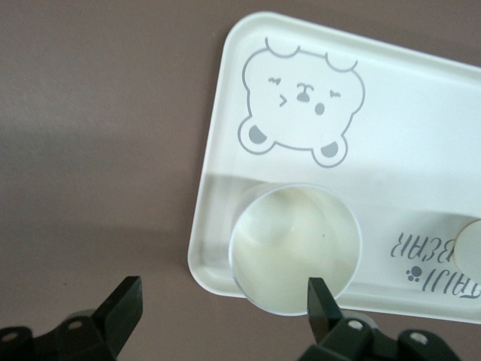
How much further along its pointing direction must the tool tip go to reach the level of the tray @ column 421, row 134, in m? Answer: 0.096 meters.
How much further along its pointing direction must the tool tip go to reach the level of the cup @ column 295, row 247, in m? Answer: 0.072 meters.
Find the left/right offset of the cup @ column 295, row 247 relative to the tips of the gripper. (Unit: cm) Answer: Right 5.3 centimeters.
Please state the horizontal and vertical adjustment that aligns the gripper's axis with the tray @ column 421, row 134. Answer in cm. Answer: Right 16.5 centimeters and up 9.7 centimeters.
